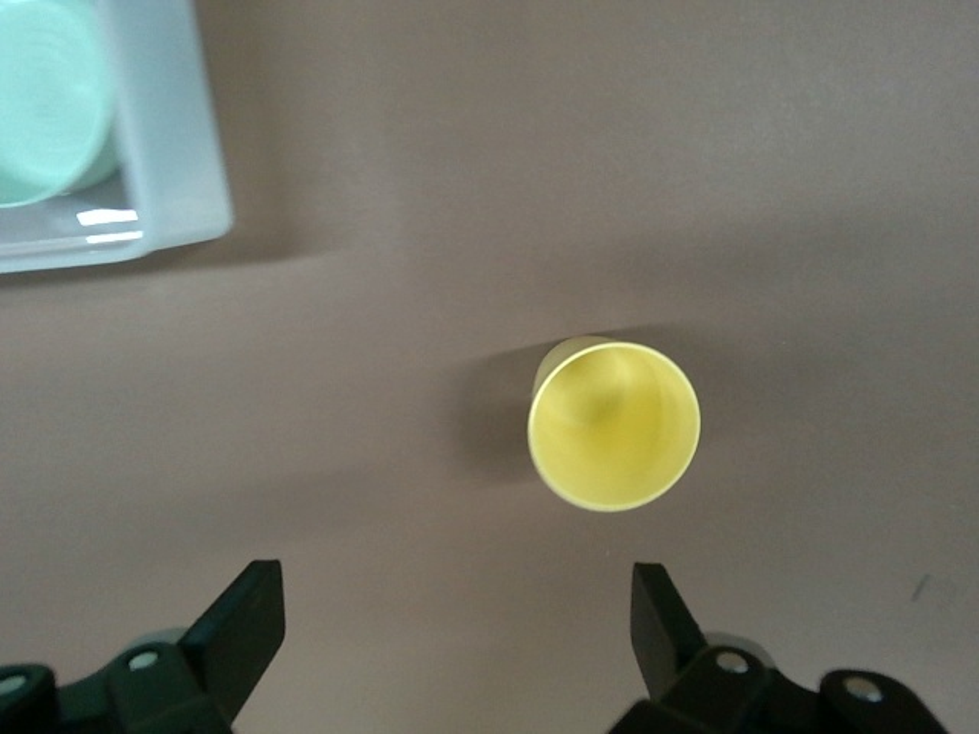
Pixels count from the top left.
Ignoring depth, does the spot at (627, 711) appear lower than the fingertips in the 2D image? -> Yes.
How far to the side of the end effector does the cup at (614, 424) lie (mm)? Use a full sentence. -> The side offset from the fingertips to the cup at (614, 424) works out to 78 mm to the right.
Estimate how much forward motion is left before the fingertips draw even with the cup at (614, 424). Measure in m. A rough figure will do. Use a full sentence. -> The forward distance from the fingertips along the tool axis to the cup at (614, 424) is 0.17 m.
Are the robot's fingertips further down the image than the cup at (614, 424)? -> Yes.
